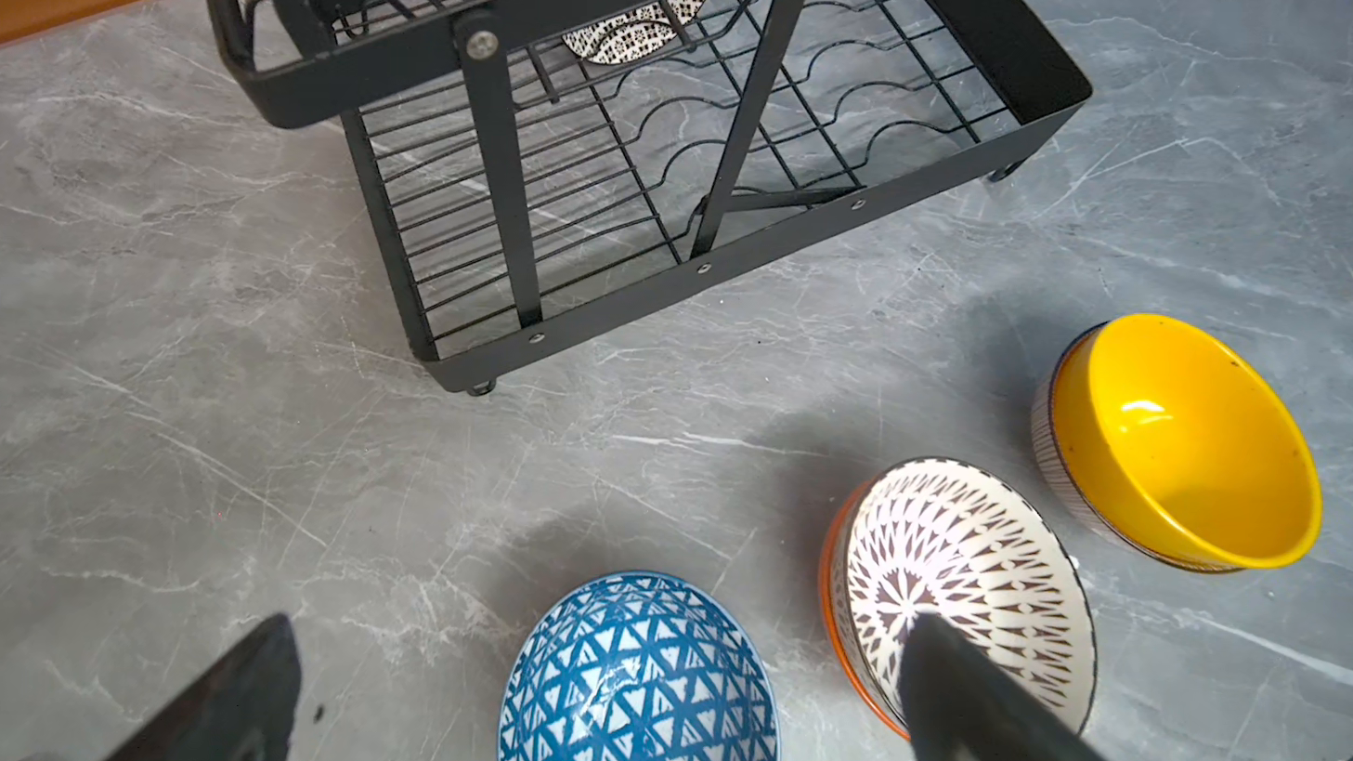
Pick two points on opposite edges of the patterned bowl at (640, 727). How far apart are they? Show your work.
True size: about 11.5 cm
Opposite edges: (500, 718), (775, 718)
Apparent size = 775 - 500 = 275 px
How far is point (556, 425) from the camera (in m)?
0.358
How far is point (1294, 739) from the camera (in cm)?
30.4
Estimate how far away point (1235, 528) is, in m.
0.291
